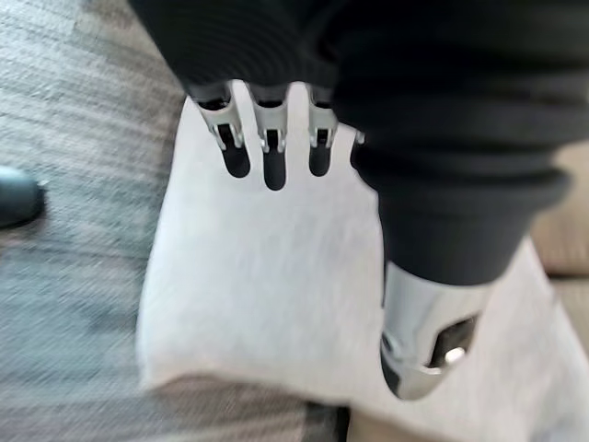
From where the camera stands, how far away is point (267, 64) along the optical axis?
7.2 centimetres

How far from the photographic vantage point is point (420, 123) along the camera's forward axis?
0.050m

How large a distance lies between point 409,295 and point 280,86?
68mm

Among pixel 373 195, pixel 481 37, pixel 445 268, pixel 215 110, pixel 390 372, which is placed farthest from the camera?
pixel 373 195

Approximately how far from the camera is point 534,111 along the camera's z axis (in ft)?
0.146

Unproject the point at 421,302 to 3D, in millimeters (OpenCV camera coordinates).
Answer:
(29, 18, 69)

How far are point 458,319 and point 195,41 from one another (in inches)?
3.71

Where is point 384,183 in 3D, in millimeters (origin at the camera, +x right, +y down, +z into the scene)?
(18, -10, 61)

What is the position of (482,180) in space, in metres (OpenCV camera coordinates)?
(0.033, -0.009, 0.051)

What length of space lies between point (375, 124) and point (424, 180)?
0.015 m

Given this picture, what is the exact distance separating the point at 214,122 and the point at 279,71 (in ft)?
0.250

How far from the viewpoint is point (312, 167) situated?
183 mm

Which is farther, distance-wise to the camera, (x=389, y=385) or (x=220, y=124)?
(x=220, y=124)

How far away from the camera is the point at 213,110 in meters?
0.127

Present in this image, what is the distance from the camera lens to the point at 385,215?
2.61 inches

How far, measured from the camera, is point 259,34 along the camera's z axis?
0.062 m

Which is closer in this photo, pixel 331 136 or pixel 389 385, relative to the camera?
pixel 389 385

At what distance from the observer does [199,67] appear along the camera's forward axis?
79 mm

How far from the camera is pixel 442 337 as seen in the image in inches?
2.88

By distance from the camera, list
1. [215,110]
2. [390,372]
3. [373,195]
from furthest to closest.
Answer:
[373,195] → [215,110] → [390,372]

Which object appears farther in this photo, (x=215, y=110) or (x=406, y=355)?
(x=215, y=110)

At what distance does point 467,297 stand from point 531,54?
49mm
